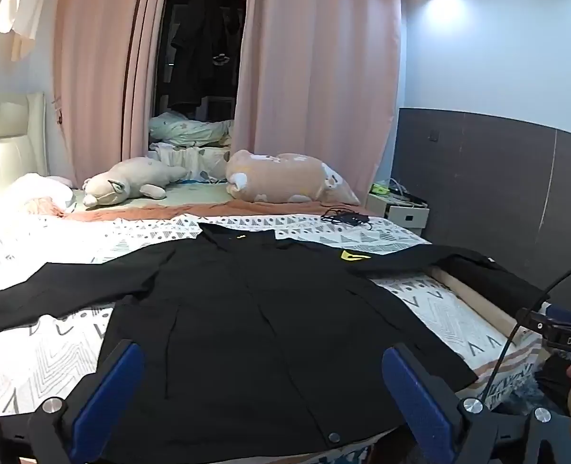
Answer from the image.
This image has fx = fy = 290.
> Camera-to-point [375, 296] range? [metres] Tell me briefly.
That's 0.59 metres.
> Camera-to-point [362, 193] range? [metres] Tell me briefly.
That's 1.96 metres.
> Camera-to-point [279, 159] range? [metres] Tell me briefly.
That's 1.43 metres.
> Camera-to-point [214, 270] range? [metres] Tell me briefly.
That's 0.65 metres.
